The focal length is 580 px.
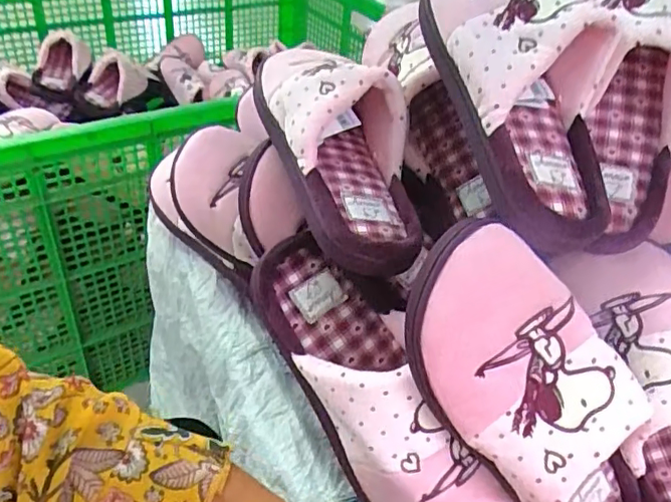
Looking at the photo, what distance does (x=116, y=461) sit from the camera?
0.28 metres

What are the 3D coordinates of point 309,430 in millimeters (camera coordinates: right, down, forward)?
(-19, 134, 436)

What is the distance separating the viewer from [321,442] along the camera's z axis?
1.423 feet

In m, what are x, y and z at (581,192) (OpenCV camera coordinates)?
(0.151, -0.036, 0.355)

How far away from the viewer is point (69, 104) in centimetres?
102.7

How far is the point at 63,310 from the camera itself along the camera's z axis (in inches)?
34.48

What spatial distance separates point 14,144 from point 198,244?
1.026ft

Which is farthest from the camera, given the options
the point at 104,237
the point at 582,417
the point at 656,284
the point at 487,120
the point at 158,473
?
the point at 104,237

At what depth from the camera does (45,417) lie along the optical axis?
27.2 centimetres

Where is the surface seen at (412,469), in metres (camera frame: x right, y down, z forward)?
(0.046, 0.132, 0.353)

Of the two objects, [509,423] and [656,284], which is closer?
[509,423]

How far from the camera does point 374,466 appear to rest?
1.190 ft

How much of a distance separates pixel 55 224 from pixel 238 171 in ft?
1.39

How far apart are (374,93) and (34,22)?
97.6cm

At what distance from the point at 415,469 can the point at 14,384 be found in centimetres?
22.5

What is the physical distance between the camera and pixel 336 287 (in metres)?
0.41

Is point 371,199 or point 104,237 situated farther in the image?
point 104,237

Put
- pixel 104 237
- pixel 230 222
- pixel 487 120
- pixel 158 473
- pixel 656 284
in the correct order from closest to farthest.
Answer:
pixel 158 473
pixel 487 120
pixel 656 284
pixel 230 222
pixel 104 237

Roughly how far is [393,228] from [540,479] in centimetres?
17.0

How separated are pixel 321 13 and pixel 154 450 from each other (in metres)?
1.32

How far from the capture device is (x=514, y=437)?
0.33m

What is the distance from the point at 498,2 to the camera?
386 mm

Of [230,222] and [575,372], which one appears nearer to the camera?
[575,372]
